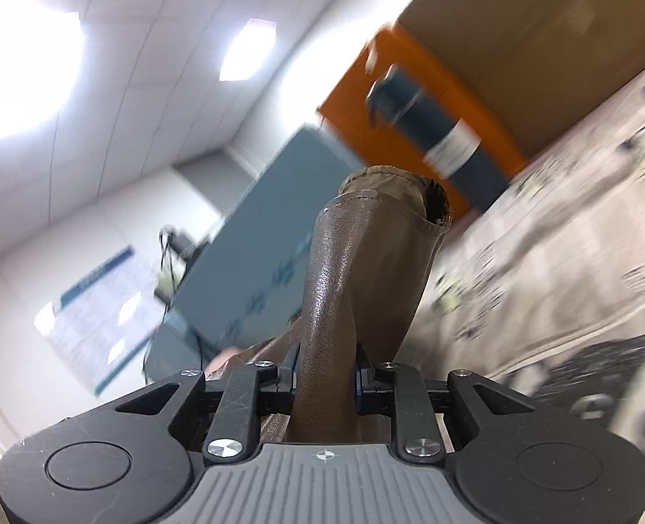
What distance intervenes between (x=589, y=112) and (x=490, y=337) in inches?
14.90

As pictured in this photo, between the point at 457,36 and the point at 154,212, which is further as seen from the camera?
the point at 154,212

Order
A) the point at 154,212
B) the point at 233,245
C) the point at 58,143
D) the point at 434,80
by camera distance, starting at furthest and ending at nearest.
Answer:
the point at 154,212 > the point at 58,143 > the point at 233,245 > the point at 434,80

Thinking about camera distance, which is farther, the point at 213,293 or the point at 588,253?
the point at 213,293

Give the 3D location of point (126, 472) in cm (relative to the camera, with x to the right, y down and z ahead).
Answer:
(-3.4, 3.6, 4.3)

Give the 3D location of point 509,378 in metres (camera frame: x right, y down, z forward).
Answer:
(0.122, 0.075, 0.185)

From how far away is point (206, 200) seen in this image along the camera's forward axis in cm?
368.7

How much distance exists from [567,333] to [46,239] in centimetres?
334.1

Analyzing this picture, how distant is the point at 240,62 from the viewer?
3.005 metres

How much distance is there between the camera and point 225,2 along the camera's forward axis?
6.602 ft

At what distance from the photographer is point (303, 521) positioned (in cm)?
3.8

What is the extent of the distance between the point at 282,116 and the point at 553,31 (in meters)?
4.134

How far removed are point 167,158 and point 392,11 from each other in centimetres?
305.7

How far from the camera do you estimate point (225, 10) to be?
6.899ft

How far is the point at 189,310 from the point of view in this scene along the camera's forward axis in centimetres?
69.8

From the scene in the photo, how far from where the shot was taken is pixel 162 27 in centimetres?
177.0

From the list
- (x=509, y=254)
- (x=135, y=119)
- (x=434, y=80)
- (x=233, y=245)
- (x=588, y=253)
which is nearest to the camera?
(x=588, y=253)

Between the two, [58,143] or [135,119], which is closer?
[58,143]

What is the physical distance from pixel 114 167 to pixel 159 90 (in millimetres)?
872

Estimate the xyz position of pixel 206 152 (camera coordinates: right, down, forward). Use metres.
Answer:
(-1.532, -1.459, 4.133)

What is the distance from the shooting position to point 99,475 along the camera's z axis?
4.0cm

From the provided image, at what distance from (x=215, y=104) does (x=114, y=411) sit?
3.928 metres

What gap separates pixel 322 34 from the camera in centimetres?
333.9
